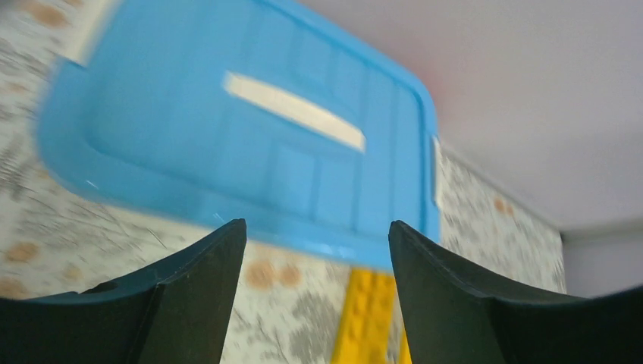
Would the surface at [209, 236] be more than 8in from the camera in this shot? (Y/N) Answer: N.
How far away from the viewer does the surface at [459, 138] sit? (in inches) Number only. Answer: 26.4
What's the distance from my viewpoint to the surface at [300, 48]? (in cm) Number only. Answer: 30.3
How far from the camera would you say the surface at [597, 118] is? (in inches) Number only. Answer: 21.5
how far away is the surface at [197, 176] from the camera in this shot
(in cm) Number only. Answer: 21.8
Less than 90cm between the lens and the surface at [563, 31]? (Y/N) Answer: Y.
